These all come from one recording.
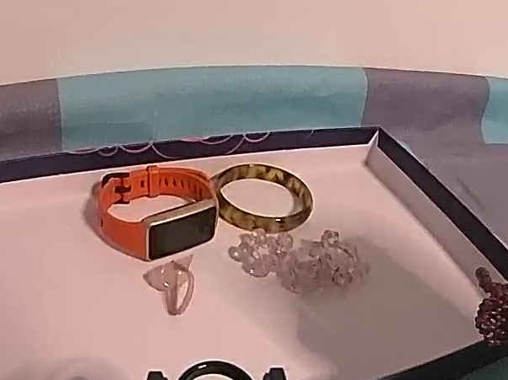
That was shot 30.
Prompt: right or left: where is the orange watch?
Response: left

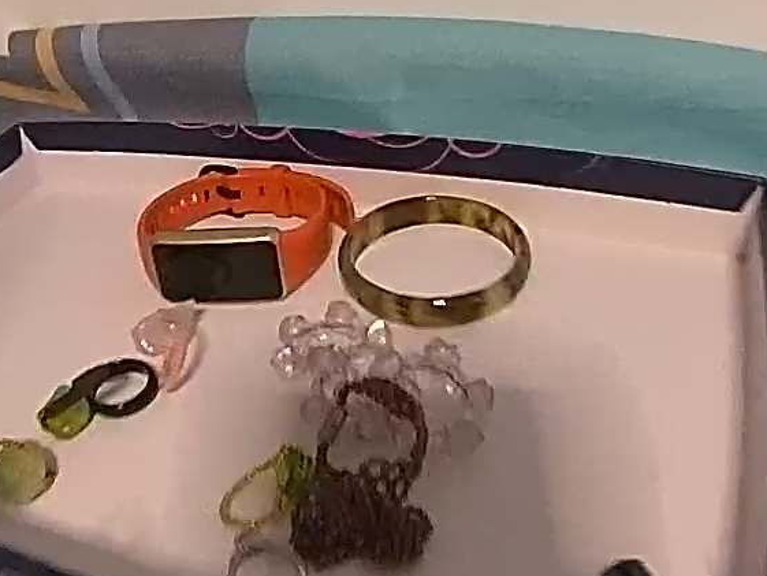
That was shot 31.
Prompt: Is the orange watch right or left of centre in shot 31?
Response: left

